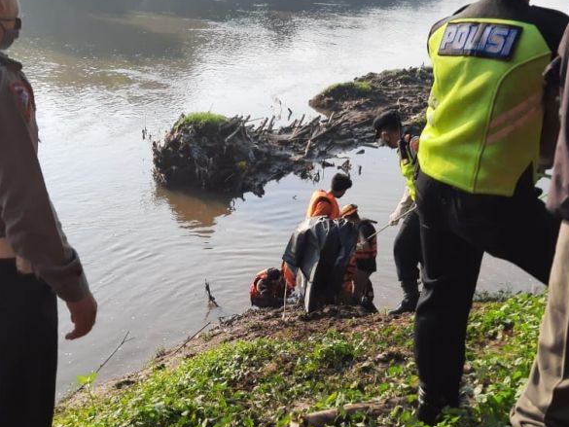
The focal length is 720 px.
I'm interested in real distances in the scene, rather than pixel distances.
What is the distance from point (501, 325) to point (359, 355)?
37.2 inches

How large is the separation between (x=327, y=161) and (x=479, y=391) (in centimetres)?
1254

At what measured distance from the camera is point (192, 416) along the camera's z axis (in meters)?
4.04

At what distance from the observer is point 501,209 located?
104 inches

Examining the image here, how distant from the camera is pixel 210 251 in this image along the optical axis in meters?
11.1

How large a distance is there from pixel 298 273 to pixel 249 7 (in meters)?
42.7

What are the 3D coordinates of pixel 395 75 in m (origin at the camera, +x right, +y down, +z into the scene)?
(3.58, -4.46, 23.02)

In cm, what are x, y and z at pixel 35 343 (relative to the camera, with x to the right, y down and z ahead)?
(-86, 45, 254)

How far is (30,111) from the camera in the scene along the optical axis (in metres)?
2.44

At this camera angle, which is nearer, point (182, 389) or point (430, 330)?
point (430, 330)

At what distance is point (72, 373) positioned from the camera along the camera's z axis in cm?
748

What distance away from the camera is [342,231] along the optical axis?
6783 millimetres

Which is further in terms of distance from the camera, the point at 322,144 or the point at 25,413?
the point at 322,144

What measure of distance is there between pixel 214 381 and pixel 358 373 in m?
0.98

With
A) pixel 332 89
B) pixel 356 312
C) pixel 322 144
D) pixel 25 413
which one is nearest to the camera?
pixel 25 413

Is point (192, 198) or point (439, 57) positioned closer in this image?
point (439, 57)

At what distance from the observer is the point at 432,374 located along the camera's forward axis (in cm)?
317

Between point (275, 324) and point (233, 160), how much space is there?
25.5 ft

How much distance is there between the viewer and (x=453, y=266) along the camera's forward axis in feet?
9.65

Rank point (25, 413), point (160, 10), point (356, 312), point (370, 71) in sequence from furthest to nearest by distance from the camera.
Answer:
point (160, 10) → point (370, 71) → point (356, 312) → point (25, 413)

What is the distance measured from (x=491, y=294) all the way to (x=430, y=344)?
5.09 meters

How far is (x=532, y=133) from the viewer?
2581mm

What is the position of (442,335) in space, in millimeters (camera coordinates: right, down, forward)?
(659, 506, 3024)
